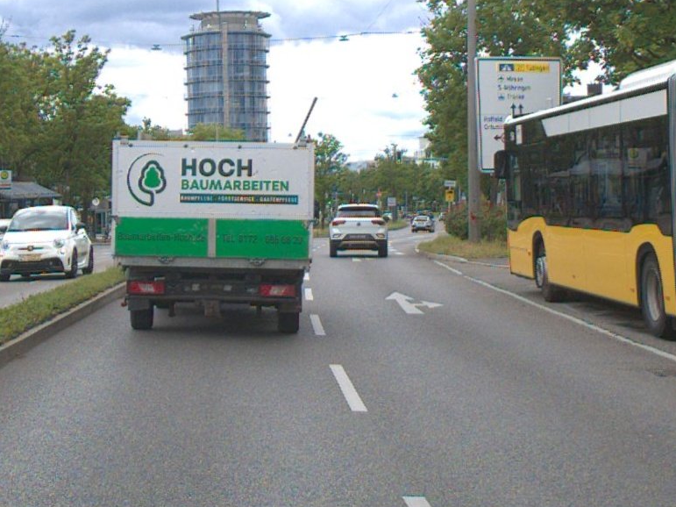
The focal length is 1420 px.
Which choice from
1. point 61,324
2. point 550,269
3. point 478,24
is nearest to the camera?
point 61,324

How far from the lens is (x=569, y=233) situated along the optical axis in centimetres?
2091

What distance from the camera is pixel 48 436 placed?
905cm

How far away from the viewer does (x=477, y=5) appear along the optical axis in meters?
45.4

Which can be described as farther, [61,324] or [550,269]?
[550,269]

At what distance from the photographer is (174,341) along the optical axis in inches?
606

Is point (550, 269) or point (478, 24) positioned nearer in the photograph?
point (550, 269)

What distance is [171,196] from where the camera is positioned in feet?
48.2

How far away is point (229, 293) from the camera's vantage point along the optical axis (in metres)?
15.2

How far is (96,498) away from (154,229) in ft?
24.9

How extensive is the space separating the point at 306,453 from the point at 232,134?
6.35 metres

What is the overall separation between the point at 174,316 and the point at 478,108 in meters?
23.6

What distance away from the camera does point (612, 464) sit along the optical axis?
8643 millimetres

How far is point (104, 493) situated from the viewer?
24.2 feet

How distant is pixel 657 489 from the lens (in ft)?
26.0

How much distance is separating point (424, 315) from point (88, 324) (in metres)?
4.92

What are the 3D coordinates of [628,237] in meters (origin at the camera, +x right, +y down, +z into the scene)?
(3.56, -0.20, 17.96)

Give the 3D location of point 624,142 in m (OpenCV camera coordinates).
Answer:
(4.13, -1.54, 21.03)

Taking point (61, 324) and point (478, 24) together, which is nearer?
point (61, 324)

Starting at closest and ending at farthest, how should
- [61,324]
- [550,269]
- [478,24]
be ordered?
[61,324] → [550,269] → [478,24]

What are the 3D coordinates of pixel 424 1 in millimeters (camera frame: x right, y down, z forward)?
(2831, -7924, 46915)

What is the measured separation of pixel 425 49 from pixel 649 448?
3805 cm

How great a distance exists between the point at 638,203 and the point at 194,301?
24.6ft
